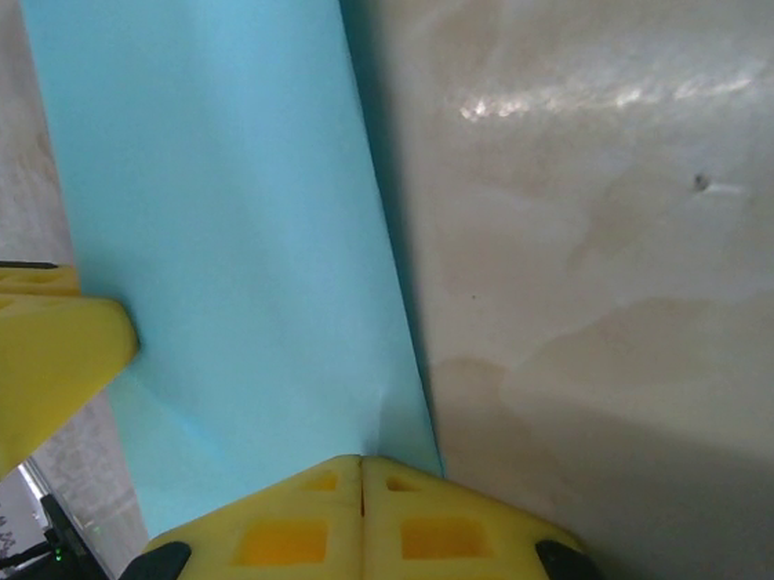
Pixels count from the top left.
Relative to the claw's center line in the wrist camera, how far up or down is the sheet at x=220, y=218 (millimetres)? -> 40 up
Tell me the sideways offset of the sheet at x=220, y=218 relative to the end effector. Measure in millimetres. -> 25 to the left
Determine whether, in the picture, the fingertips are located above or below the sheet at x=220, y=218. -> below
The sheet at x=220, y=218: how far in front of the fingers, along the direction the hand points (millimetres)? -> 23
